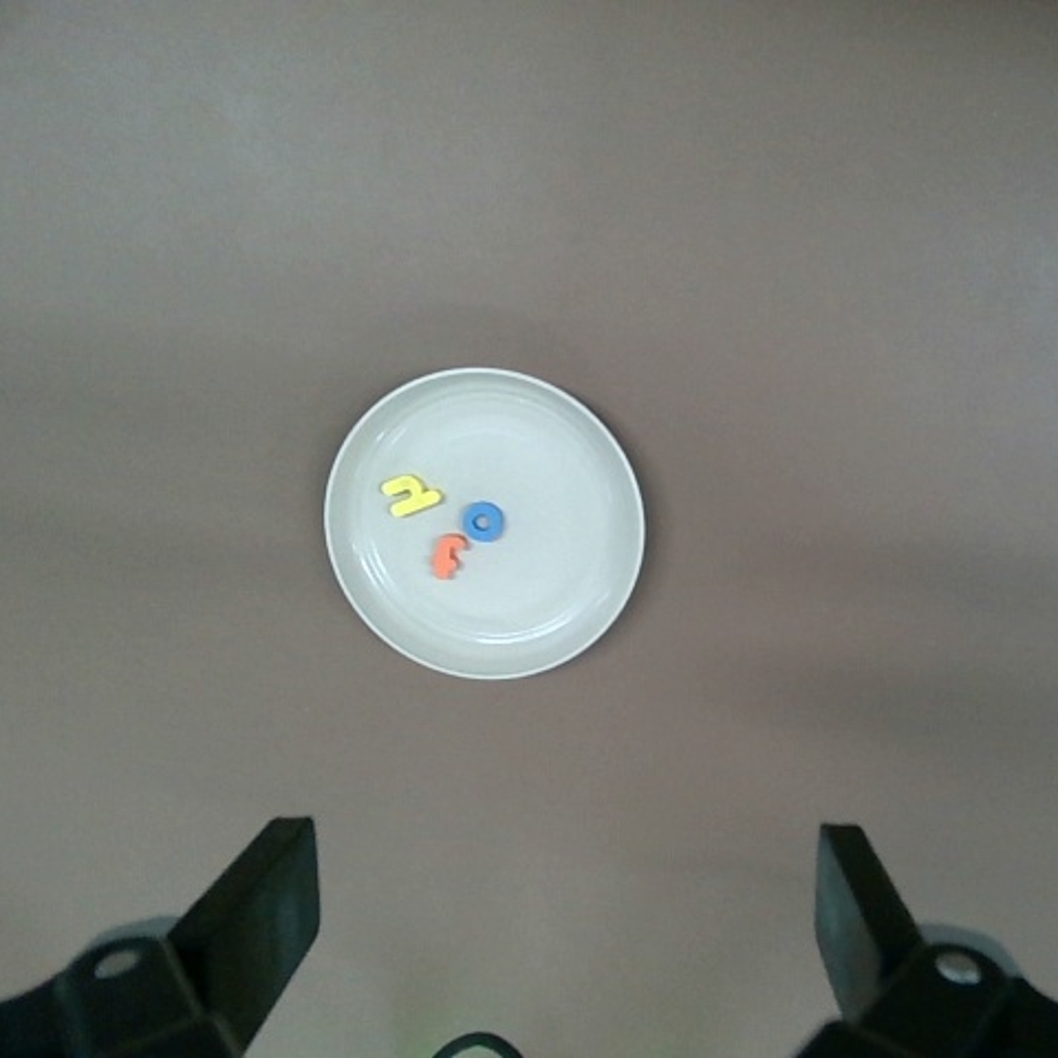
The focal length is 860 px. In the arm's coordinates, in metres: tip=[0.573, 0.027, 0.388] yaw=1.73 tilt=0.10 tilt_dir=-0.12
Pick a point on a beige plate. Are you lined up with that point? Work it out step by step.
Beige plate: at (560, 474)
Going straight down, the gripper lands at: (624, 500)
Offset right in the image ≈ -0.040 m
Offset up in the image ≈ 0.014 m
Image right, in the arm's axes = (cos(yaw), sin(yaw)) = (cos(1.73), sin(1.73)) = (-0.159, 0.987)
Image up, in the arm's axes = (-sin(yaw), cos(yaw)) = (-0.987, -0.159)
Move = offset right · image right + offset up · image up = -0.040 · (-0.159, 0.987) + 0.014 · (-0.987, -0.159) = (-0.007, -0.042) m
New position = tip + move = (0.573, 0.027) + (-0.007, -0.042) = (0.566, -0.015) m
Length of the move = √((-0.007)² + (-0.042)²) = 0.043 m
Lined up (within 0.02 m)? 0.043 ≥ 0.02, so no
